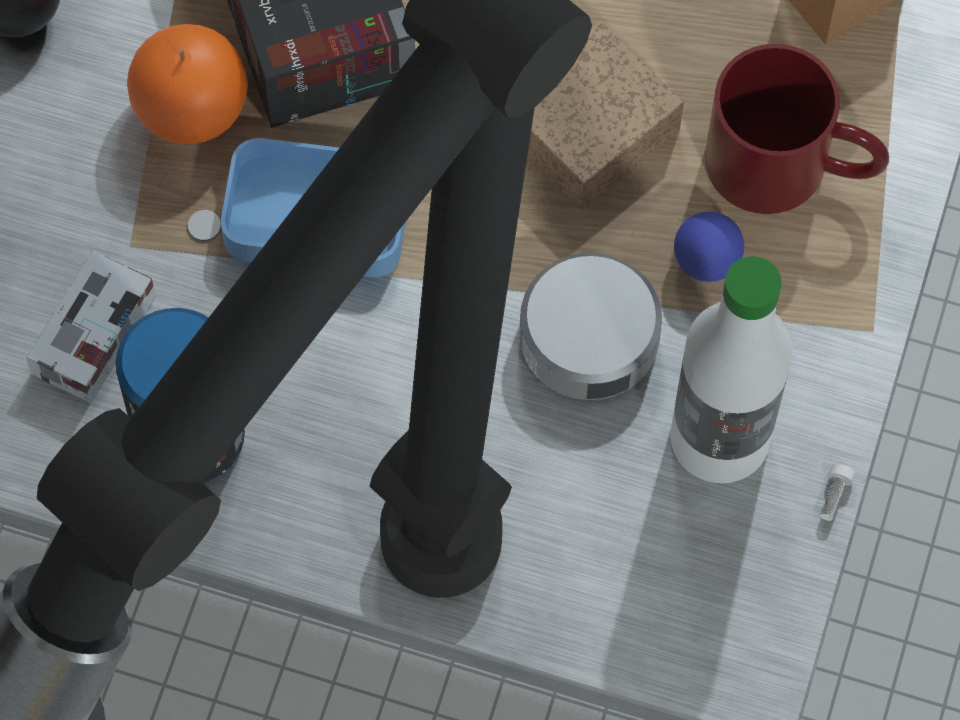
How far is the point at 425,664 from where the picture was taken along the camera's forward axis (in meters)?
2.606

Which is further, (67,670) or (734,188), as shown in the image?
(734,188)

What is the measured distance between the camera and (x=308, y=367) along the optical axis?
1.927 metres

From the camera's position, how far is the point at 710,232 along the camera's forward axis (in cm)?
191.5

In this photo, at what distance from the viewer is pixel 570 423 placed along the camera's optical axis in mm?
1914

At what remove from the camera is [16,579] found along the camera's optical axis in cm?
142.7

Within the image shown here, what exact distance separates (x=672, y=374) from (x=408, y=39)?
259 millimetres

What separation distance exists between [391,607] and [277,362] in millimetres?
529

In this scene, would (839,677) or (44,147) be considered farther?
(839,677)

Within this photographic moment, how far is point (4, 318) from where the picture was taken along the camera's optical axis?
1.938m

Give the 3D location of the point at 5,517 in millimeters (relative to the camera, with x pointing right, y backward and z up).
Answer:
(-283, -1902, -94)

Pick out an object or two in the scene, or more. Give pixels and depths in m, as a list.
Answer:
- coin (204,225): 1.960 m
- can (590,326): 1.900 m

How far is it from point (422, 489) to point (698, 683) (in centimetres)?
22.0

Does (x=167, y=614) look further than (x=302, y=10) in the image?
Yes

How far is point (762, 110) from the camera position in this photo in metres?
1.990

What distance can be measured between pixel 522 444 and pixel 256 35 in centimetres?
29.7

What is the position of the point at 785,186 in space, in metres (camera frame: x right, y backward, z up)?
(0.185, -1.932, 0.105)

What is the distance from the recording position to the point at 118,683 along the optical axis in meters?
2.598
